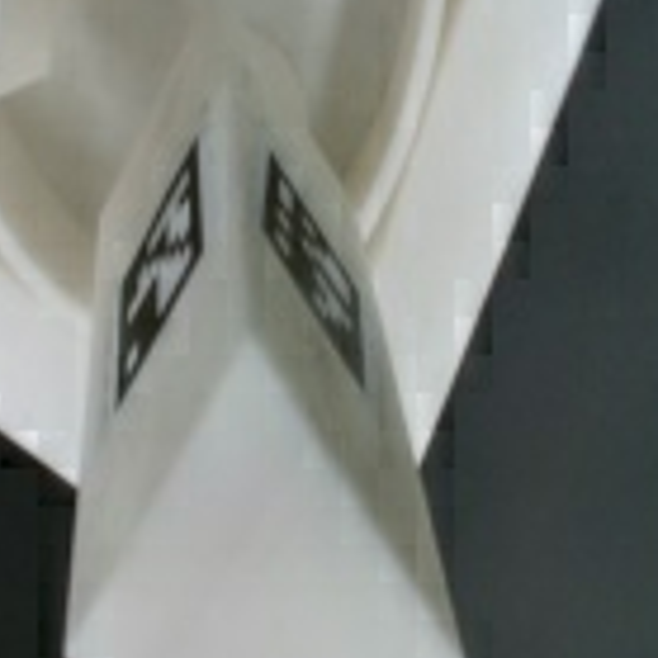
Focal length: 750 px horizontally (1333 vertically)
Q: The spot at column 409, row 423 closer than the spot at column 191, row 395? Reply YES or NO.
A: NO
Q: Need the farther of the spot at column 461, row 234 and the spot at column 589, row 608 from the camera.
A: the spot at column 589, row 608
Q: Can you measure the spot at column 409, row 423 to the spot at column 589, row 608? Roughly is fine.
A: 8 cm
